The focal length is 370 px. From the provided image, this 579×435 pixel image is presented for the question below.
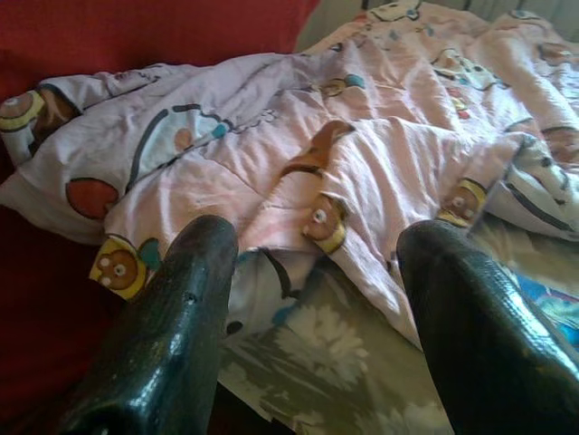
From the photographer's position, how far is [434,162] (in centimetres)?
49.2

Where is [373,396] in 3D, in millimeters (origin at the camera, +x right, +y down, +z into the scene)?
(82, 186, 376)

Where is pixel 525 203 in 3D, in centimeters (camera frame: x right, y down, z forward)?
(30.5, -1.8, 47.9)

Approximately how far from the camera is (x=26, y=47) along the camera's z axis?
407 mm

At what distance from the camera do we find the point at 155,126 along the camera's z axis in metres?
0.50

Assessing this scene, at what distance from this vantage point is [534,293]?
42.2 centimetres

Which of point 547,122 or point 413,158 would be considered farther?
point 547,122

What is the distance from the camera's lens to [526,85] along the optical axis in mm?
849

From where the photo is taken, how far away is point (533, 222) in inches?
19.21

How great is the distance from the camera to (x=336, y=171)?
1.304ft

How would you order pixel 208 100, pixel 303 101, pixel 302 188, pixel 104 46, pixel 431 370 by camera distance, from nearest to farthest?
pixel 431 370, pixel 302 188, pixel 104 46, pixel 208 100, pixel 303 101

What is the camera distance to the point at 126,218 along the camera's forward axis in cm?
45.5

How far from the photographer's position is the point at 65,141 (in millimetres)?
447

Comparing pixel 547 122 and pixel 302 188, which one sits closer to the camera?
pixel 302 188

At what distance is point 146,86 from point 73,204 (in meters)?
0.20

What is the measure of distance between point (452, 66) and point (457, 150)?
508 mm

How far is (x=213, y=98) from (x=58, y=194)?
26.1 cm

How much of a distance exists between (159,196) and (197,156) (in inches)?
3.57

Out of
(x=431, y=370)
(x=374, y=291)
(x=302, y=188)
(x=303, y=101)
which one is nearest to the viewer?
(x=431, y=370)

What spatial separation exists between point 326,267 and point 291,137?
258mm

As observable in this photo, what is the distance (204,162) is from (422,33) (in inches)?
33.30

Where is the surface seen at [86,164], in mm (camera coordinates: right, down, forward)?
(-258, -65, 447)

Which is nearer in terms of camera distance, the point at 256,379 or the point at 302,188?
the point at 302,188
